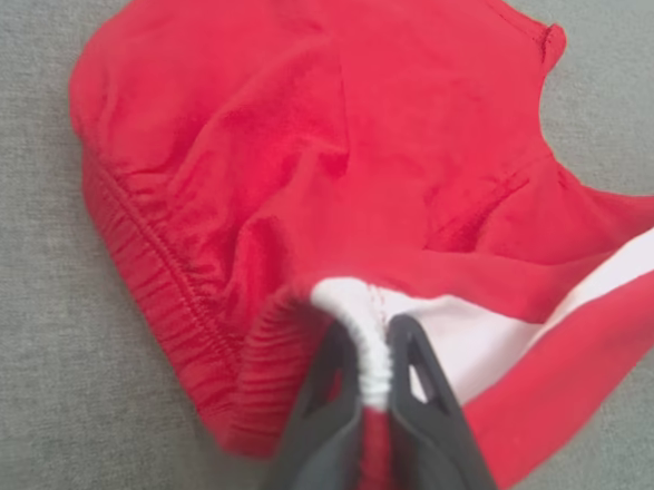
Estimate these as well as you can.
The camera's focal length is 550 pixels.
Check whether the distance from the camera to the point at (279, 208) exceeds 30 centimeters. nope
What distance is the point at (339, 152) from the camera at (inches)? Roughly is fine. Maybe 8 inches.
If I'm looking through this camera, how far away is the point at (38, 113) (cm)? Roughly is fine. Roughly 19 centimeters from the viewpoint.
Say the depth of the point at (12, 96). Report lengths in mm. Approximately 194 millimeters.
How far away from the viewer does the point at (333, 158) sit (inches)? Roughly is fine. I'd say 8 inches.
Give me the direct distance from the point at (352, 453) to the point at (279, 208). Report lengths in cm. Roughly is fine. They're about 11 centimeters apart.
